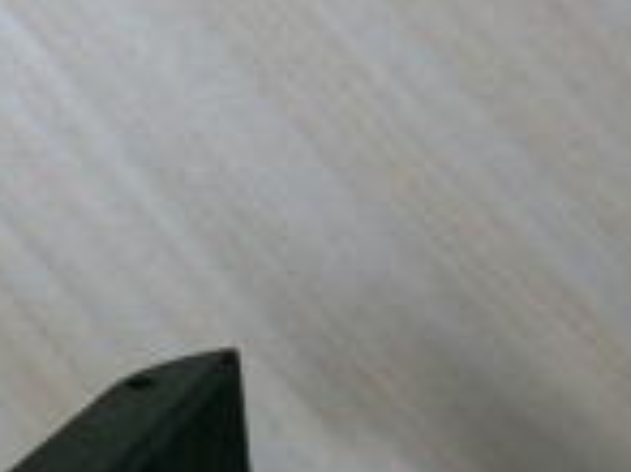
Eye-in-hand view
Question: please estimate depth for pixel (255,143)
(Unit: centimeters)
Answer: 12.9 cm.

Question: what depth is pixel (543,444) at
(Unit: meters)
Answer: 0.118 m.

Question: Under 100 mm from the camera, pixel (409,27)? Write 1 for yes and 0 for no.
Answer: 0

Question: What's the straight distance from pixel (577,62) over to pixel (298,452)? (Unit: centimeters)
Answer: 6.3 cm.

